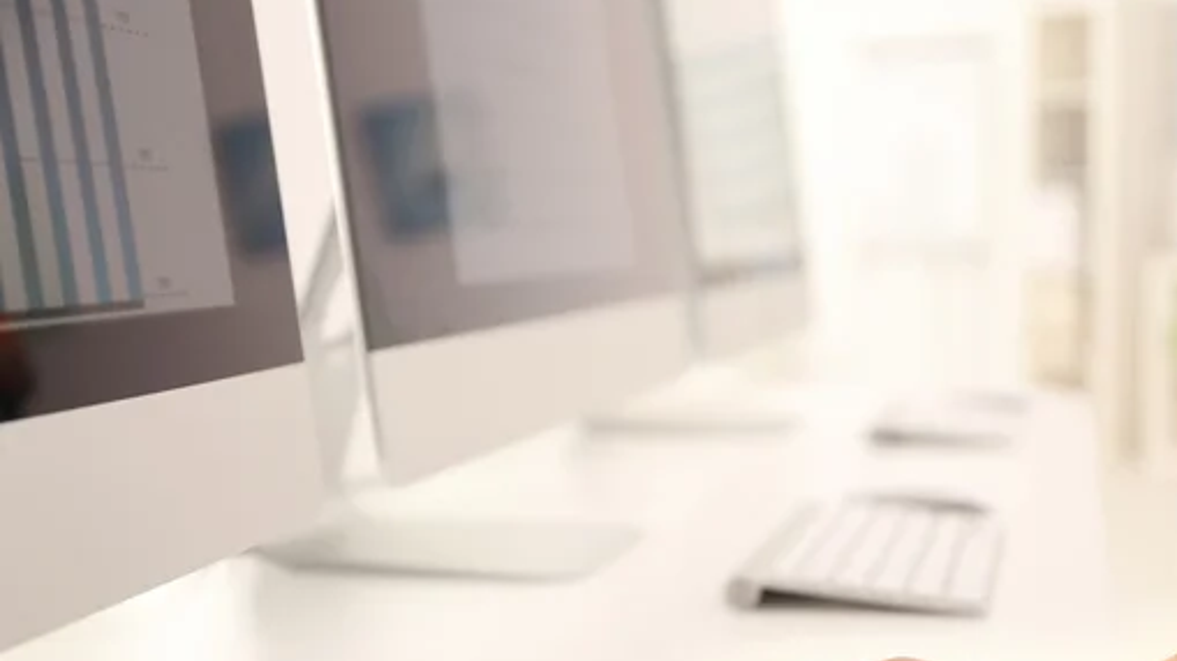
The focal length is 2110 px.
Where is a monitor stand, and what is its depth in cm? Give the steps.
Location: (459, 548)
Edges: (264, 548), (634, 544)
Size in pixels = √((634 − 264)² + (548 − 544)²) = 370 px
Actual size ≈ 19.9 cm
Distance = focal length × actual size ÷ size in pixels = 2110 × 19.9 ÷ 370 = 113.5 cm
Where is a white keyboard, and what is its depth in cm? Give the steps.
Location: (882, 555)
Edges: (748, 562), (1002, 548)
Size in pixels = √((1002 − 748)² + (562 − 548)²) = 254 px
Actual size ≈ 13.0 cm
Distance = focal length × actual size ÷ size in pixels = 2110 × 13.0 ÷ 254 = 108.0 cm
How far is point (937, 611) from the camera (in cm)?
101.4
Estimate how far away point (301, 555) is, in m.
1.121
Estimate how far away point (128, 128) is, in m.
0.768
